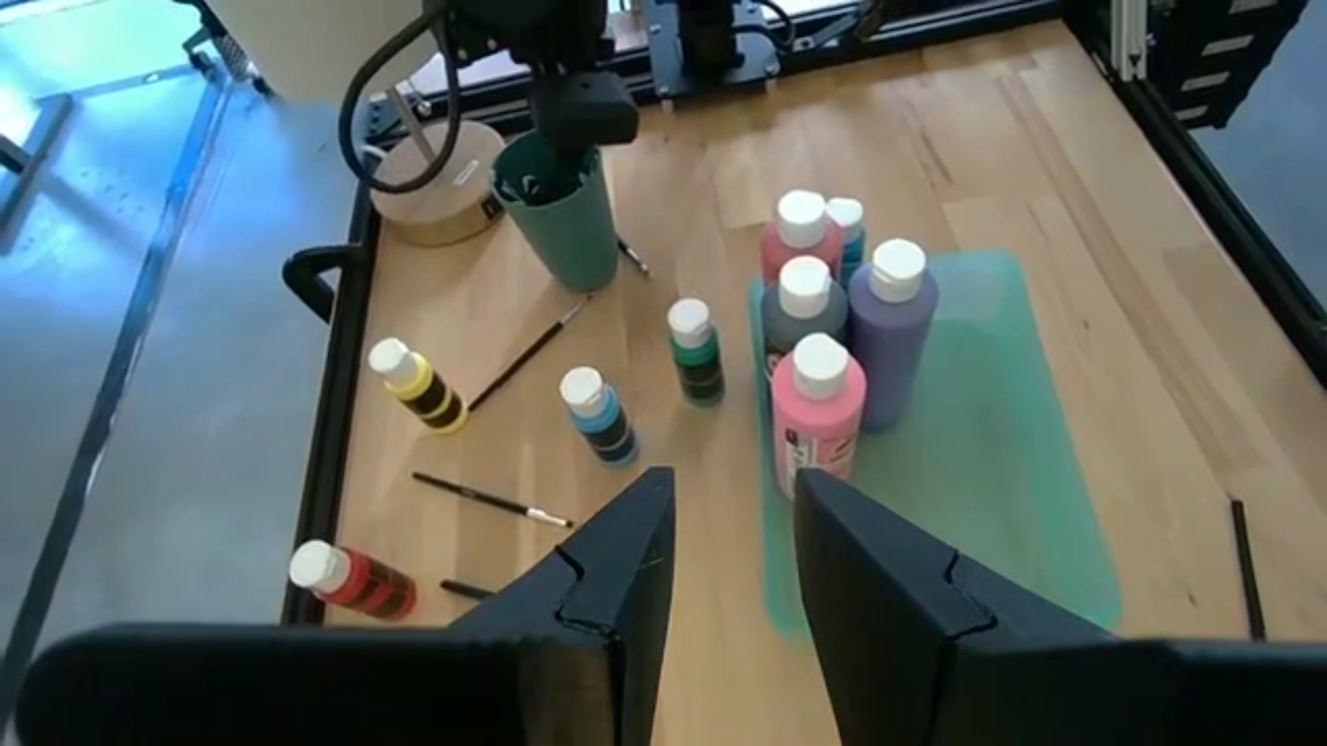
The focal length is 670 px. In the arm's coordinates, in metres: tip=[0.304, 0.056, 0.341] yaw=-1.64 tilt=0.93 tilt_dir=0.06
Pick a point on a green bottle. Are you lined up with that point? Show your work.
Green bottle: at (695, 355)
Spot straight below the gripper: (785, 720)
Gap right in the picture ≈ -0.039 m
Gap up in the picture ≈ 0.215 m
Picture right, in the arm's axes = (cos(yaw), sin(yaw)) = (cos(-1.64), sin(-1.64)) = (-0.069, -0.998)
Picture up, in the arm's axes = (-sin(yaw), cos(yaw)) = (0.998, -0.069)
Move = gap right × picture right + gap up × picture up = -0.039 × (-0.069, -0.998) + 0.215 × (0.998, -0.069) = (0.217, 0.024) m
Target = tip + move = (0.304, 0.056) + (0.217, 0.024) = (0.521, 0.080) m
Length of the move = √(0.217² + 0.024²) = 0.218 m
Lined up (within 0.02 m)? 0.218 ≥ 0.02, so no
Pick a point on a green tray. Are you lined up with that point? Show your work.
Green tray: at (1037, 456)
Spot straight below the gripper: (785, 720)
Gap right in the picture ≈ 0.184 m
Gap up in the picture ≈ 0.156 m
Picture right, in the arm's axes = (cos(yaw), sin(yaw)) = (cos(-1.64), sin(-1.64)) = (-0.069, -0.998)
Picture up, in the arm's axes = (-sin(yaw), cos(yaw)) = (0.998, -0.069)
Move = gap right × picture right + gap up × picture up = 0.184 × (-0.069, -0.998) + 0.156 × (0.998, -0.069) = (0.143, -0.194) m
Target = tip + move = (0.304, 0.056) + (0.143, -0.194) = (0.447, -0.138) m
Length of the move = √(0.143² + (-0.194)²) = 0.241 m
Lined up (within 0.02 m)? 0.241 ≥ 0.02, so no
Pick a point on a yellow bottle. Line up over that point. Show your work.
Yellow bottle: at (415, 388)
Spot straight below the gripper: (785, 720)
Gap right in the picture ≈ -0.242 m
Gap up in the picture ≈ 0.211 m
Picture right, in the arm's axes = (cos(yaw), sin(yaw)) = (cos(-1.64), sin(-1.64)) = (-0.069, -0.998)
Picture up, in the arm's axes = (-sin(yaw), cos(yaw)) = (0.998, -0.069)
Move = gap right × picture right + gap up × picture up = -0.242 × (-0.069, -0.998) + 0.211 × (0.998, -0.069) = (0.227, 0.227) m
Target = tip + move = (0.304, 0.056) + (0.227, 0.227) = (0.531, 0.283) m
Length of the move = √(0.227² + 0.227²) = 0.321 m
Lined up already (within 0.02 m)? 0.321 ≥ 0.02, so no
